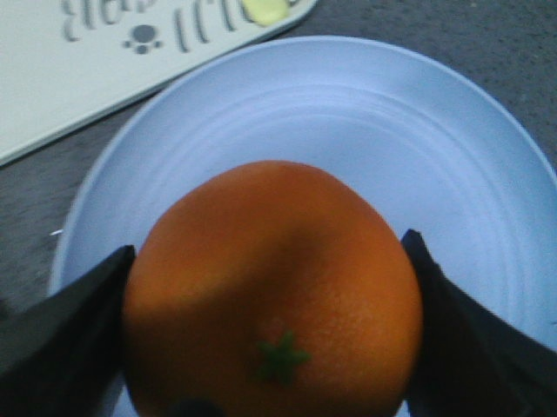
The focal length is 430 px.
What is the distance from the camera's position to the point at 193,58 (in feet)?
0.778

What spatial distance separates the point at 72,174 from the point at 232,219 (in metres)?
0.164

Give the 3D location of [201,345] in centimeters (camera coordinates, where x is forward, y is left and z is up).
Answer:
(7.8, 1.4, -2.8)

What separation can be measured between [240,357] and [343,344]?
0.019 m

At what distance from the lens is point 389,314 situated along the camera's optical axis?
8.4 cm

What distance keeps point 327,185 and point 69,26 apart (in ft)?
0.708

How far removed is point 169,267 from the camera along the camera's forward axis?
0.086 m

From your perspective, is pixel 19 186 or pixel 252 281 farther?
pixel 19 186

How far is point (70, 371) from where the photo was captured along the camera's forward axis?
0.076 meters

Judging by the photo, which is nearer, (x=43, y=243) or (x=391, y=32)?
(x=43, y=243)

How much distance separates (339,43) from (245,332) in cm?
17.3

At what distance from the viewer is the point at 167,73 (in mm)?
234

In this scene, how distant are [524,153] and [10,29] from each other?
0.918 ft

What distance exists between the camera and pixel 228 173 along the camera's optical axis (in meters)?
0.105

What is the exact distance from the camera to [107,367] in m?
0.090

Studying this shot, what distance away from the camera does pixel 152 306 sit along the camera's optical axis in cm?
8.4

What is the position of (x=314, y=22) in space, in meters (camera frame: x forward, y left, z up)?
(0.256, -0.021, 0.100)

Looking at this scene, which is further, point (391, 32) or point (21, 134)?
point (391, 32)

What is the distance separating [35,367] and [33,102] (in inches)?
7.89

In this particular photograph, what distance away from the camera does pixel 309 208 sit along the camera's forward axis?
89 millimetres

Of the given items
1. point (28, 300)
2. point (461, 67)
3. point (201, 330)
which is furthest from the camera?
point (461, 67)

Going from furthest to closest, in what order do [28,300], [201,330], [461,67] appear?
[461,67] → [28,300] → [201,330]

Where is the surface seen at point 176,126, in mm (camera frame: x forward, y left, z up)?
(209, 50, 31)
